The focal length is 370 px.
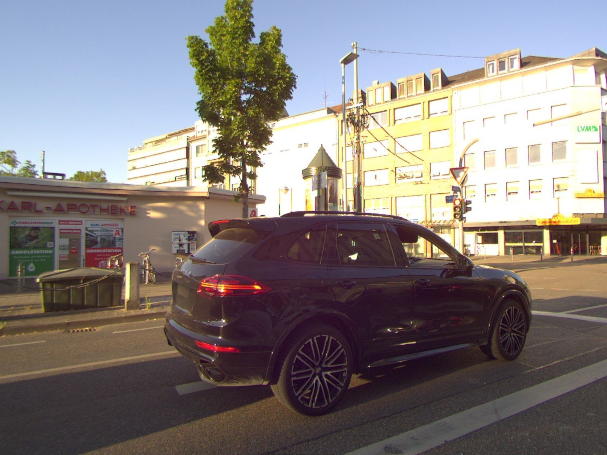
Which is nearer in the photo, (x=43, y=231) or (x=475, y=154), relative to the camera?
(x=43, y=231)

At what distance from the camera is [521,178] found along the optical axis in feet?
112

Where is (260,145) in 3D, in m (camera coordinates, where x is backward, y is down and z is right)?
(-11.29, -2.39, -1.29)

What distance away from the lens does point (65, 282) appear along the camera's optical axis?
8.15 meters

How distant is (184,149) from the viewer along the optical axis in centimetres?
6051

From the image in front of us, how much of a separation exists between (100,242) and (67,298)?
962 centimetres

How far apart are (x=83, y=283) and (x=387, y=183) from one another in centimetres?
3649

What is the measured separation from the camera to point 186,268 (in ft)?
10.7

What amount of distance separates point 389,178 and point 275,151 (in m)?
16.7

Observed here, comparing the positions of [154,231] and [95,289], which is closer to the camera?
[95,289]

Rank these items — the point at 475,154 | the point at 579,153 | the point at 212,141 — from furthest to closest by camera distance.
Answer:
the point at 475,154 > the point at 579,153 > the point at 212,141

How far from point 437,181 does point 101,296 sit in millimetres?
35579

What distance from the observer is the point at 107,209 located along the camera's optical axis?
1704 centimetres

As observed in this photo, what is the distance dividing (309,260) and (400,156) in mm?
39637

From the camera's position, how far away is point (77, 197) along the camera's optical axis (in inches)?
649

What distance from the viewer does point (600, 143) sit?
33264 mm

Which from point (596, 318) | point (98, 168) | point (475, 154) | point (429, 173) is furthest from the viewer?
point (98, 168)

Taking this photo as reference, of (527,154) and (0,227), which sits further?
(527,154)

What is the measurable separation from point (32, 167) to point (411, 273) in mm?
43930

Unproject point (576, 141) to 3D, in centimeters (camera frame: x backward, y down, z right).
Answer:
(-3227, -705, 2341)

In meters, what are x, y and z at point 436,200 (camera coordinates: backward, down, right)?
(-38.66, -2.71, 13.76)

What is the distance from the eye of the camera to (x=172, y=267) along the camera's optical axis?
11.7 ft

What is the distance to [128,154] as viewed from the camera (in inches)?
2736
